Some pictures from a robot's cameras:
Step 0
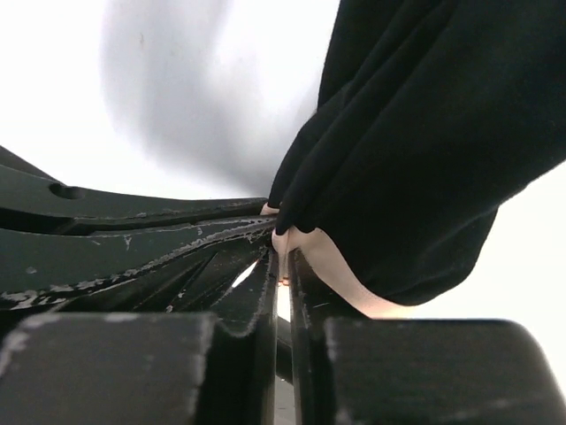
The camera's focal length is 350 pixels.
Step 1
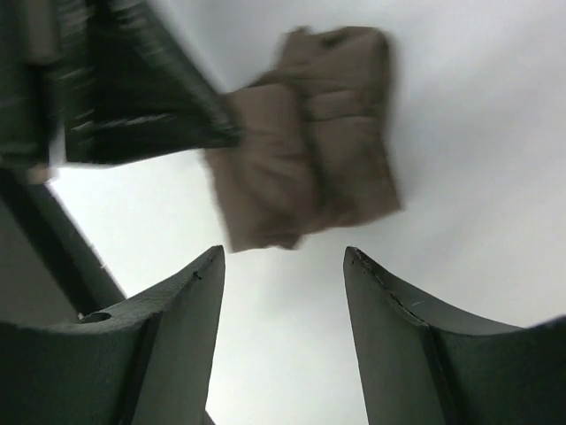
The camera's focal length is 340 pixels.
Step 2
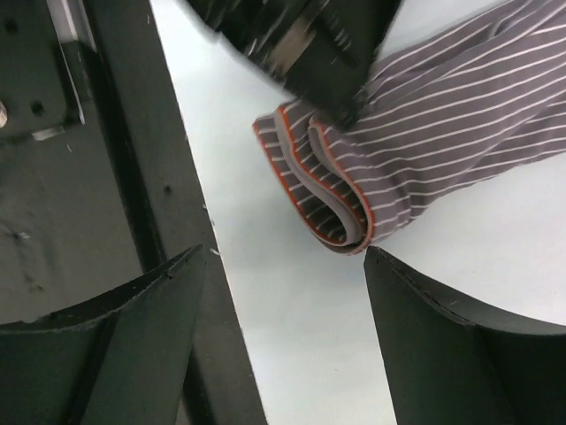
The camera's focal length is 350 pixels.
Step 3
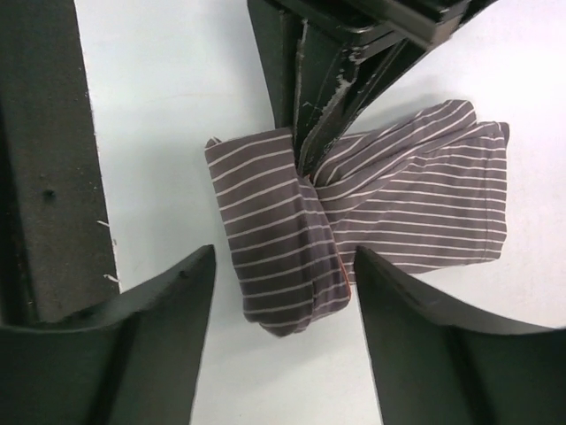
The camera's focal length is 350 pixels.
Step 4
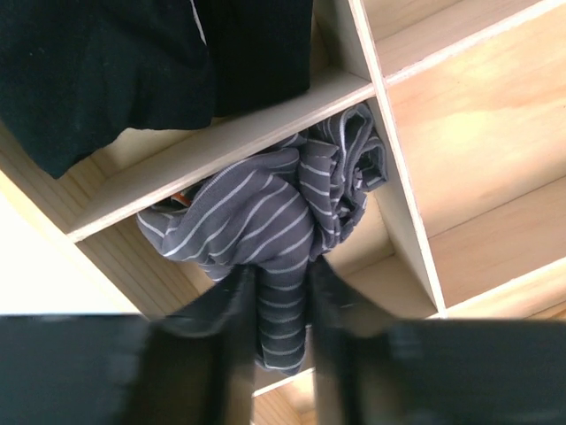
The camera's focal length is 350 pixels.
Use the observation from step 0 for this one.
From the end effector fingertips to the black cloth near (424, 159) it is 0.068 metres.
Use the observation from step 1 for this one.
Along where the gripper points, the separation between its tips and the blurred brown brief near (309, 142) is 0.073 metres.
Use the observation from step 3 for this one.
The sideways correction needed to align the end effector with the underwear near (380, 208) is 0.060 metres to the right.
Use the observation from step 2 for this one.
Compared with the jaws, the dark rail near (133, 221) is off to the left.
